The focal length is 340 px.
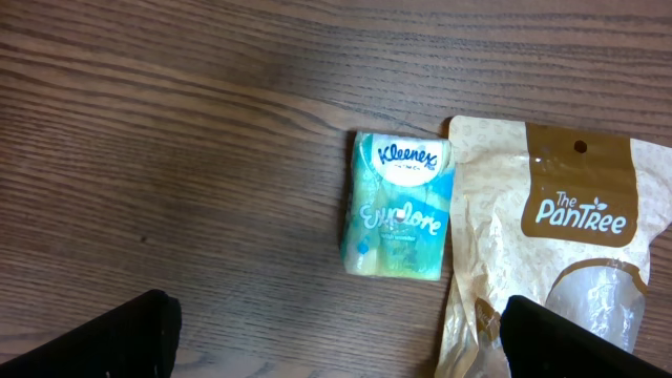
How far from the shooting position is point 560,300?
19.3 cm

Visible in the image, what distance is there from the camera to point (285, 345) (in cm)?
21.1

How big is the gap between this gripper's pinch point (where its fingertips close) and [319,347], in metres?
0.134

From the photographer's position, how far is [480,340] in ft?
0.628

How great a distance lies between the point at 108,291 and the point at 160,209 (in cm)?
5.9

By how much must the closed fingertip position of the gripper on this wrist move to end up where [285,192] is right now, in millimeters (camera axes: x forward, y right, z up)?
(100, -29, 32)

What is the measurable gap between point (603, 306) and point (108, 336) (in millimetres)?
241

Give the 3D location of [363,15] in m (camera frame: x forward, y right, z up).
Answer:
(0.184, 0.014, 0.095)

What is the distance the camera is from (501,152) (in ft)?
0.606

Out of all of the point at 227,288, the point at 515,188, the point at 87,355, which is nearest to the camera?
the point at 87,355

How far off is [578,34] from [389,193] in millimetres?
147

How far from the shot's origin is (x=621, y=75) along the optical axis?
0.200m

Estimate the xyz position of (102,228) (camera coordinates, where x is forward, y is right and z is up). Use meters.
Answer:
(0.191, -0.133, -0.022)

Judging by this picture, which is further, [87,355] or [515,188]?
[515,188]

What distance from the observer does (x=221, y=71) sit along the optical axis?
0.600ft

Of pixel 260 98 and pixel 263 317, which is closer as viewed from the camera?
pixel 260 98

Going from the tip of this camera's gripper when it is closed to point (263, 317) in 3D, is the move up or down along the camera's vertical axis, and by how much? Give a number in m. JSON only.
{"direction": "down", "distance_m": 0.044}

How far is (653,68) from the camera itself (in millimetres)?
200

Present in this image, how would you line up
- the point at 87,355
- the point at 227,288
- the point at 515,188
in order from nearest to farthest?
the point at 87,355
the point at 515,188
the point at 227,288

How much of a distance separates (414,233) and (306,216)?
0.206 ft

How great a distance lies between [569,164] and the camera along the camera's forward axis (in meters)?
0.187

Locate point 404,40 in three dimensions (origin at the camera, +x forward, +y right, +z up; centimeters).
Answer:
(18.7, 3.7, 8.2)

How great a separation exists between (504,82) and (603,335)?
159 millimetres

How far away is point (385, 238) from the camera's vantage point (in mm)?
175

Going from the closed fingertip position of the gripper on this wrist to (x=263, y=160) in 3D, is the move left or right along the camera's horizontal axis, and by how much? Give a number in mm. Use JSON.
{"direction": "left", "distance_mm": 41}
